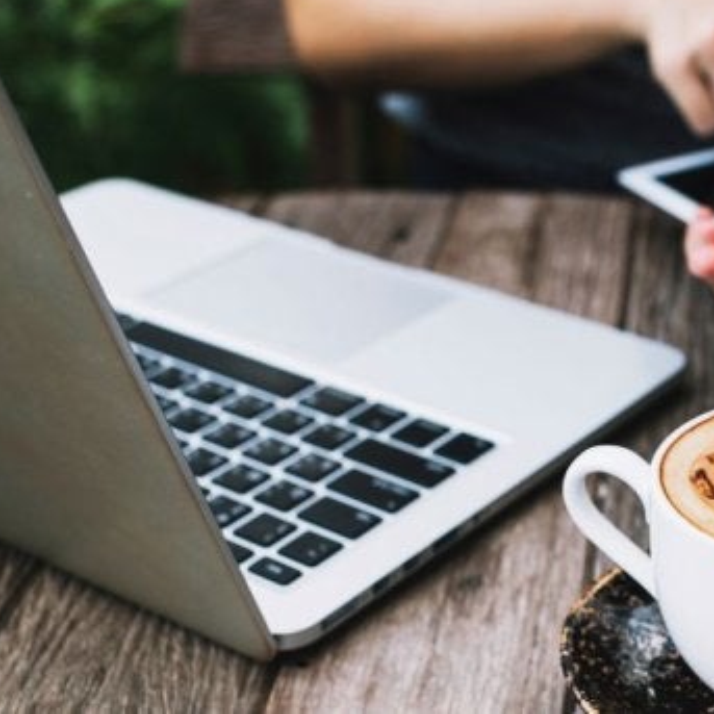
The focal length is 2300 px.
Measure the straight-line distance from the laptop key near 219,361 to the laptop keyboard near 292,452.
Answer: 87 millimetres
At what distance from the camera does the laptop keyboard near 292,452 appear?
Answer: 852 millimetres
